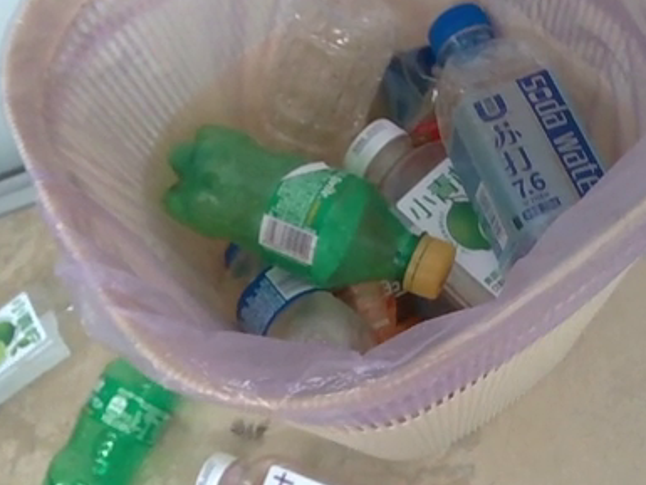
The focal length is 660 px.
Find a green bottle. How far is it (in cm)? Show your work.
Location: (316, 220)
Edge pixels: (169, 156), (445, 278)
Size in the image = sqrt((445 - 169)^2 + (278 - 156)^2) = 302 px
Physical size ≈ 16.3 cm
Distance from the camera = focal length * physical size / size in the image = 660 * 16.3 / 302 = 35.6 cm
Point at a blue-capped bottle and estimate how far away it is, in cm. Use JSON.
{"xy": [514, 133], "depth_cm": 30.8}
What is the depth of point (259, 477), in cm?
45.4
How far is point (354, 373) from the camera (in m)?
0.185
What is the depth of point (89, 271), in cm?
22.0
